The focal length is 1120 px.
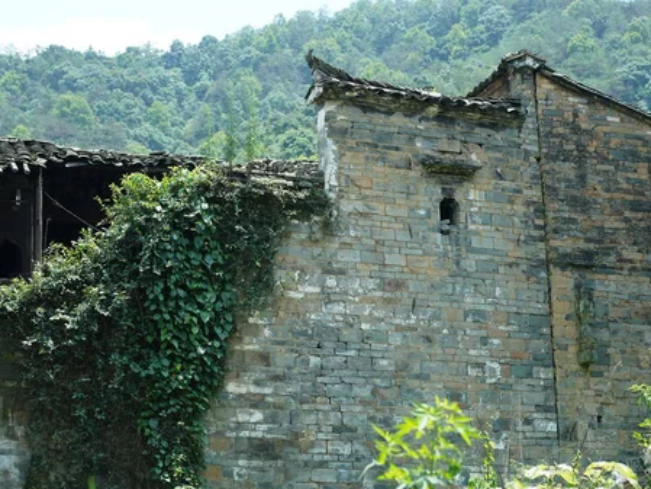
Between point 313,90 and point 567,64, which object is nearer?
point 313,90

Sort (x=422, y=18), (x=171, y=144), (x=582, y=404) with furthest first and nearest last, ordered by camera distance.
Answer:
(x=422, y=18) > (x=171, y=144) > (x=582, y=404)

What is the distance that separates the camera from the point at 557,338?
14492 millimetres

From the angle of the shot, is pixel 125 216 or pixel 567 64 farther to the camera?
pixel 567 64

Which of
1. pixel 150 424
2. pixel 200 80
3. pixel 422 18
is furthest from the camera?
pixel 422 18

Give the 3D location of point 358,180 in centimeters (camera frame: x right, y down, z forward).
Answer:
(42, -80, 1396)

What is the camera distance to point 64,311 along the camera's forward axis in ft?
40.6

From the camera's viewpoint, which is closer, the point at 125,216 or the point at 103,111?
the point at 125,216

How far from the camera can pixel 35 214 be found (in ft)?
46.8

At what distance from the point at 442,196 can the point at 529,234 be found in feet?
4.38

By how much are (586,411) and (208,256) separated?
531 cm

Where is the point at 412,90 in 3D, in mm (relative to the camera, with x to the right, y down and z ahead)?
(1109, -1961, 14284)

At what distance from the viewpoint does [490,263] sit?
14408 mm

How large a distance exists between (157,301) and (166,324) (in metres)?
0.30

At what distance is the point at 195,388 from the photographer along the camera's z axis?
12.5 meters

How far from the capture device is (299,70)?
49.2m

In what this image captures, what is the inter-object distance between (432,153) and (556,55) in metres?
38.5

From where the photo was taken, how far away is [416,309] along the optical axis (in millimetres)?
13839

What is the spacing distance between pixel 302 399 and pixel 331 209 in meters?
2.36

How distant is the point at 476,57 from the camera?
1994 inches

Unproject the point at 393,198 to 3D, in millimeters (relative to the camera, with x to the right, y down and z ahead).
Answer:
(857, -583, 14077)

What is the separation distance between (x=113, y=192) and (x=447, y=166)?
13.9 ft

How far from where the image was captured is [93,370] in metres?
12.4
